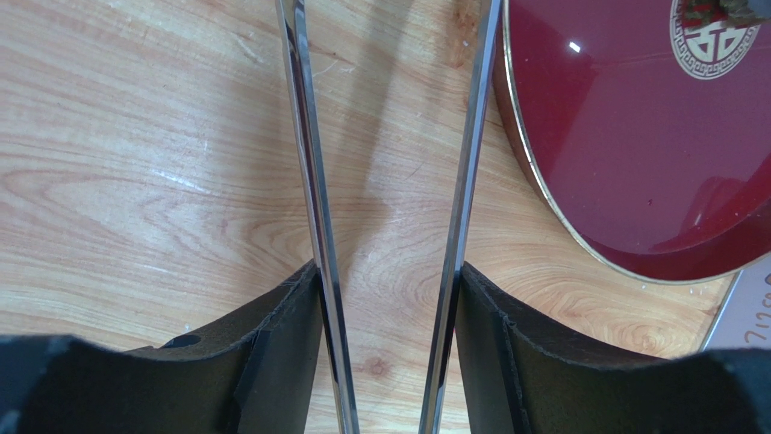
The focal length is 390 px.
To be in line with the red plate at x=633, y=97, the fingertips should slide thirteen centimetres to the right.
The red plate at x=633, y=97 sits twenty-one centimetres from the camera.
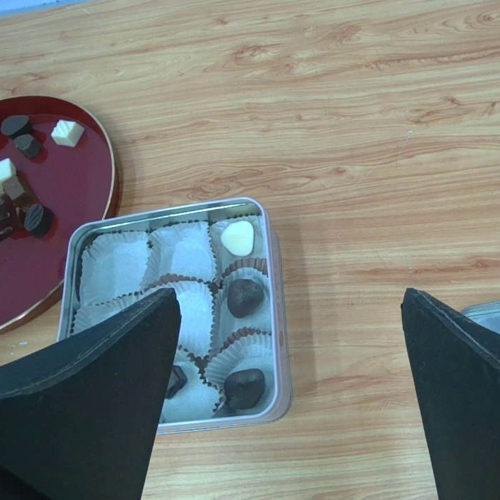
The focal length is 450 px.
To be in line with the chocolate at x=245, y=382, the fingertips should slide four centimetres to the left.
The grey tin at x=214, y=210 sits forty-one centimetres from the camera.
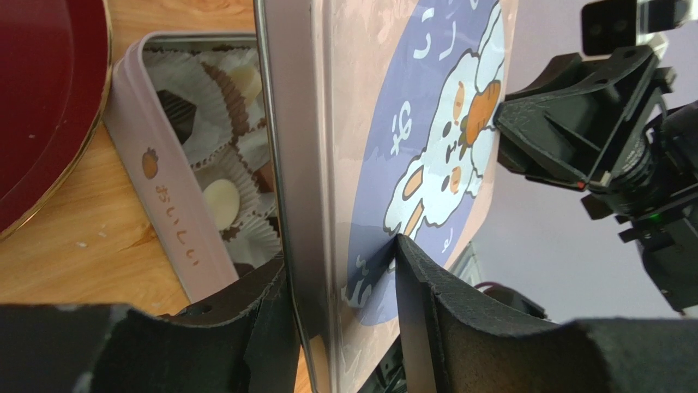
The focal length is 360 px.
To be in line with the red plate at x=54, y=30, the fingertips should slide sixteen centimetres to the left.
The red plate at x=54, y=30 sits nineteen centimetres from the camera.
